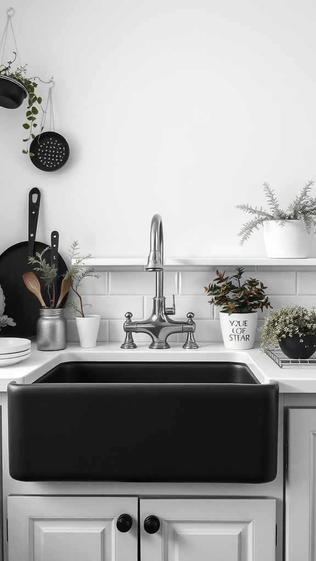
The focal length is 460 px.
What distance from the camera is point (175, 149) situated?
65.2 inches

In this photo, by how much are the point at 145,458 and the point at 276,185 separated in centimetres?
107

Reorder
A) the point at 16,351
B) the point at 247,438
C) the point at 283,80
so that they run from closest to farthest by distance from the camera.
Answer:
the point at 247,438 → the point at 16,351 → the point at 283,80

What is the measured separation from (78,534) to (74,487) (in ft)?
0.35

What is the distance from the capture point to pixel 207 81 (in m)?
1.64

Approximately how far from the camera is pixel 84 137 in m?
1.67

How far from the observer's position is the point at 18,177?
1680 millimetres

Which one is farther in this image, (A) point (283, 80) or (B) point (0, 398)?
(A) point (283, 80)

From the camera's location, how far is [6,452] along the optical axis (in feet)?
3.73

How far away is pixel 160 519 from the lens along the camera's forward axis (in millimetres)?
1083

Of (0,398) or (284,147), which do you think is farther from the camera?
(284,147)

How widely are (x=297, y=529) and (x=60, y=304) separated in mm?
988

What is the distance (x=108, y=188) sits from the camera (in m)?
1.67

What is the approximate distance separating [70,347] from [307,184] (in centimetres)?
101

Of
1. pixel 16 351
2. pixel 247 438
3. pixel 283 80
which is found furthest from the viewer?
pixel 283 80

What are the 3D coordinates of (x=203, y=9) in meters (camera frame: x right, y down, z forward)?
(0.16, -0.97, 1.63)

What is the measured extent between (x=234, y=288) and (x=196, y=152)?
1.69ft

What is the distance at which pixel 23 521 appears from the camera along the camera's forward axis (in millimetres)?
1095

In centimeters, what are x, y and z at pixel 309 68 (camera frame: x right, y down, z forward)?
(54, -76, 163)

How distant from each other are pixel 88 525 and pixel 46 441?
239 millimetres

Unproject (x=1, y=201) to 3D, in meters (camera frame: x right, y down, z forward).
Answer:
(-0.58, -0.29, 1.68)

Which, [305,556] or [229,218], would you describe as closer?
[305,556]

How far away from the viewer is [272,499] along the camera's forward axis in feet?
3.58
